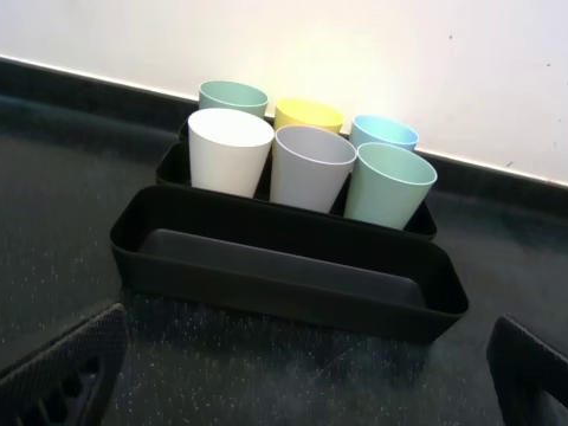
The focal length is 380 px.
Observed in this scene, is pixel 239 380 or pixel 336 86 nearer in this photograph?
pixel 239 380

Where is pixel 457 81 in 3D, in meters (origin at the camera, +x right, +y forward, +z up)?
(0.210, 0.459, 0.159)

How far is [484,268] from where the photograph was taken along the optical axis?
1.330 feet

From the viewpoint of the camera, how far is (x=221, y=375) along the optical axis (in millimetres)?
243

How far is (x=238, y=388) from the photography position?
0.24m

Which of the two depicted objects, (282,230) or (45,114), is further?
(45,114)

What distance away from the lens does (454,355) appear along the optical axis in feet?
0.97

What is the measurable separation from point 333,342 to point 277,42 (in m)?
0.34

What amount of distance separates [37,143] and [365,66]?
0.38 meters

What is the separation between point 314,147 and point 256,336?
19.0 centimetres

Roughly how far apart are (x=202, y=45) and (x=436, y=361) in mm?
412

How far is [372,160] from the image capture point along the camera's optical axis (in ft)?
1.25

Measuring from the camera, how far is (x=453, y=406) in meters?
0.26

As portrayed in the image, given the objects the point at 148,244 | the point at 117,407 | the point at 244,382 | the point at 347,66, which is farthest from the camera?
the point at 347,66

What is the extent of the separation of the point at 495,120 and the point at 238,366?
0.43 m

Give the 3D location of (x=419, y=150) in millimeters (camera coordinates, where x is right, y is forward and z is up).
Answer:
(181, 509, 83)

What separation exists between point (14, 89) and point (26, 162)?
15.7 centimetres

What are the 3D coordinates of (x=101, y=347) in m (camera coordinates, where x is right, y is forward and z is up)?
(-0.041, 0.086, -0.030)

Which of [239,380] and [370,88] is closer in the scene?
[239,380]

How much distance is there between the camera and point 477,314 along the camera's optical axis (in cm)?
34.2

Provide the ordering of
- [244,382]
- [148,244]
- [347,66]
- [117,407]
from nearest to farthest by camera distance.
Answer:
[117,407]
[244,382]
[148,244]
[347,66]

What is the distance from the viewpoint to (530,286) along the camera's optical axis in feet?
1.30

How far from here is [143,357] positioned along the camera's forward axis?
241 millimetres
